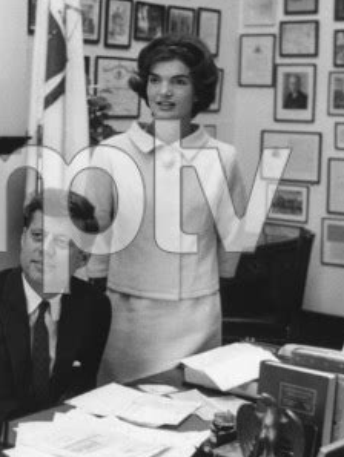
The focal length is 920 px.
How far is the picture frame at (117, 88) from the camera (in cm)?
491.4
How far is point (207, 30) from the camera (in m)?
5.559
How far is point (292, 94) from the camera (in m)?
5.535
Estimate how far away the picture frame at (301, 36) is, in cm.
549.2
